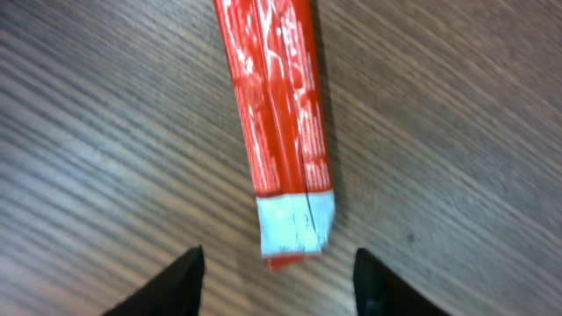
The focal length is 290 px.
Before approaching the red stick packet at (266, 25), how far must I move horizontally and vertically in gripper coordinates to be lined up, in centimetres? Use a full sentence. The in-plane displacement from the gripper axis to the red stick packet at (266, 25) amounts to 0.3 cm to the left and 7.2 cm up.
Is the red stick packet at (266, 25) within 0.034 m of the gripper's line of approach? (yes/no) No.
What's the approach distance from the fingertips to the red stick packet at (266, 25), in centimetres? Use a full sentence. The approach-axis offset between the TCP and the red stick packet at (266, 25) is 2.0 cm.
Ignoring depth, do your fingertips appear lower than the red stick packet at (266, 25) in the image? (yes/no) Yes.
